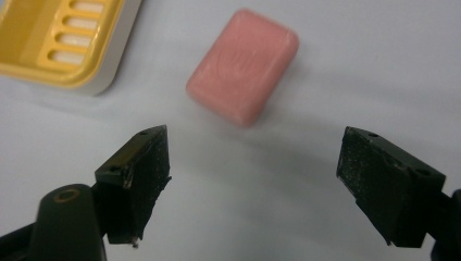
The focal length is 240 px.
Q1. Would a ruler show the pink soap bar at pixel column 237, row 74 as wider than 4.2in? (yes/no)
A1. No

Q2. Before I go further, how long is the pink soap bar at pixel column 237, row 74? In inches, please.
A2. 3.0

Q3. Tell me the distance between the camera and the slotted yellow soap dish at pixel column 64, row 35. In inches, please.
A3. 8.0

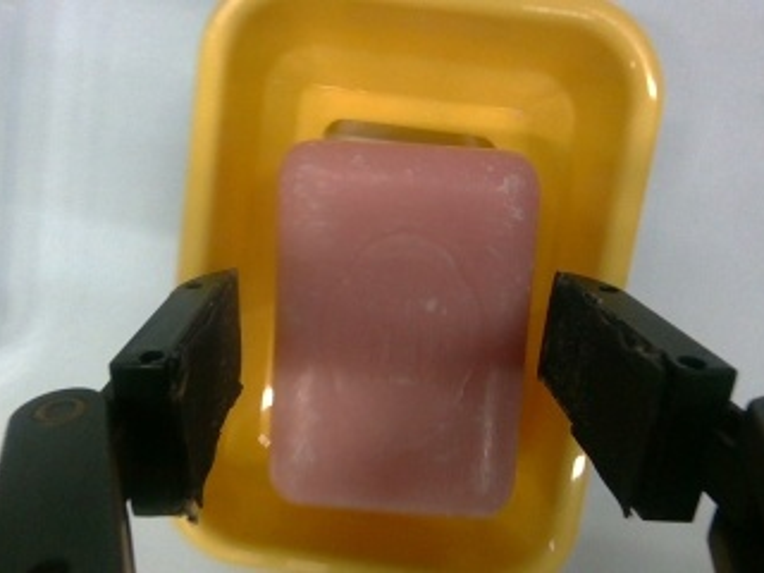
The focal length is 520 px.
Q4. Tell me the distance between the camera and the pink soap bar at pixel column 409, row 218. In inches, please.
A4. 3.9

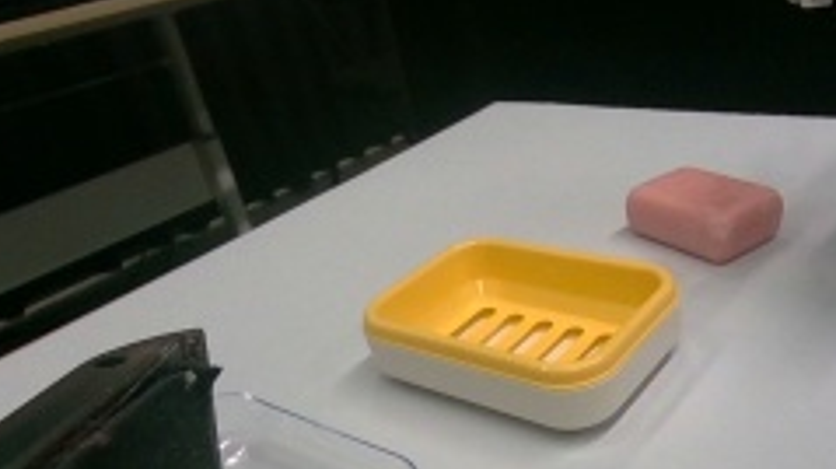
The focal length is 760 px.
Q5. Tell me the distance between the camera and the pink soap bar at pixel column 704, row 211. In inches, please.
A5. 15.8

